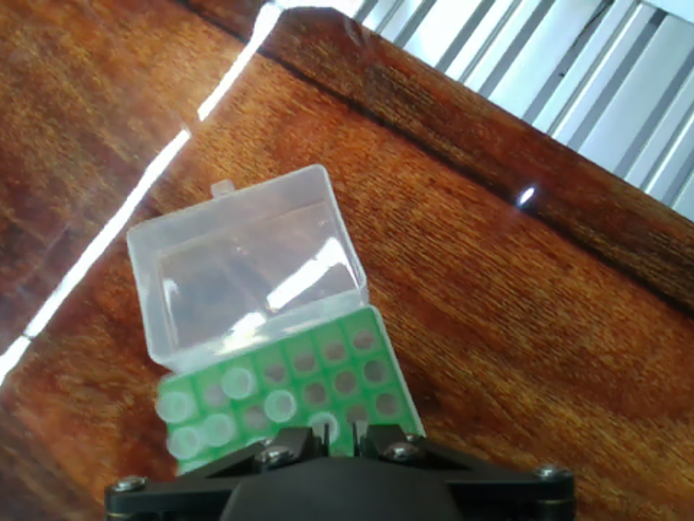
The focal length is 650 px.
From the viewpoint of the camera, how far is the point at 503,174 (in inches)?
19.53

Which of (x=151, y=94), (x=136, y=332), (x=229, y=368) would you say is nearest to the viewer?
(x=229, y=368)

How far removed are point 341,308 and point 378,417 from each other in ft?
0.20

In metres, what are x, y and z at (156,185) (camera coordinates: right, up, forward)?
(-0.148, 0.058, 0.510)

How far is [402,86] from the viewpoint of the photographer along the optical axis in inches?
20.28

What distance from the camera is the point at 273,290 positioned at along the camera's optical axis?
0.47 m

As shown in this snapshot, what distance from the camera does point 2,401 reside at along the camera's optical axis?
0.48 meters

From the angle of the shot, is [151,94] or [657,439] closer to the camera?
[657,439]

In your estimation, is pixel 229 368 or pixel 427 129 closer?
pixel 229 368

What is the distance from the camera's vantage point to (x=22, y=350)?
1.610ft

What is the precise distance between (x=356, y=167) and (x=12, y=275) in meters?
0.28

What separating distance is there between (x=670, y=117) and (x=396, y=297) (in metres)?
0.25

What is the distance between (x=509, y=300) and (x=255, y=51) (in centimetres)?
28.1

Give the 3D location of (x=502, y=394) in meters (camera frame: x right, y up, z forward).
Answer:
(0.110, -0.095, 0.465)

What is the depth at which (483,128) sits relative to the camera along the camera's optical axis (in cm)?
50.5

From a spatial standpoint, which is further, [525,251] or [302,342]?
[525,251]

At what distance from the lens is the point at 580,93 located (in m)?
0.51

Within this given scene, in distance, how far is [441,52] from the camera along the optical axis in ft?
1.71

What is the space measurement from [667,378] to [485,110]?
23.6 cm

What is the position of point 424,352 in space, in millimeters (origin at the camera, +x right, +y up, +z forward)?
(56, -67, 473)

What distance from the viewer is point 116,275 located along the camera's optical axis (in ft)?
1.63

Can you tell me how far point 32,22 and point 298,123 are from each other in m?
0.24

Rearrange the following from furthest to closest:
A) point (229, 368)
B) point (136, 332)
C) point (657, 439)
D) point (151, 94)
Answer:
point (151, 94)
point (136, 332)
point (657, 439)
point (229, 368)
